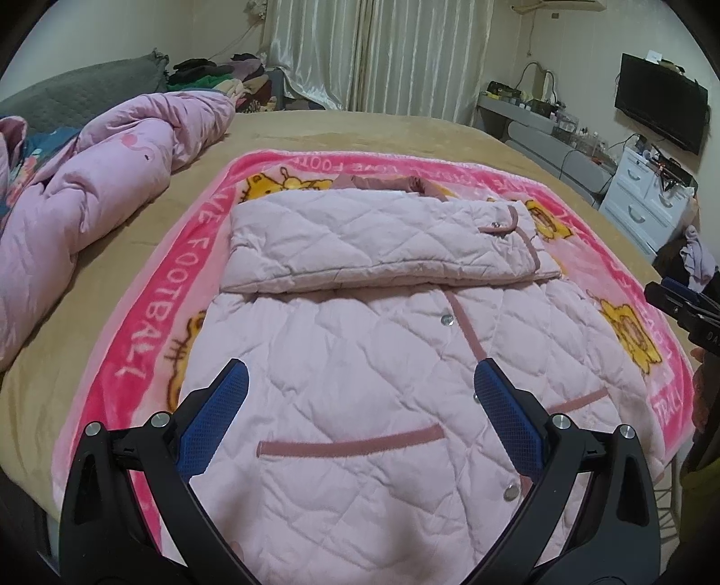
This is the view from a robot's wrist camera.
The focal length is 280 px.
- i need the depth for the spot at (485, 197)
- around 637 mm
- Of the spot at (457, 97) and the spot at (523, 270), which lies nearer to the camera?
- the spot at (523, 270)
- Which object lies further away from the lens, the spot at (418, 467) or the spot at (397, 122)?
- the spot at (397, 122)
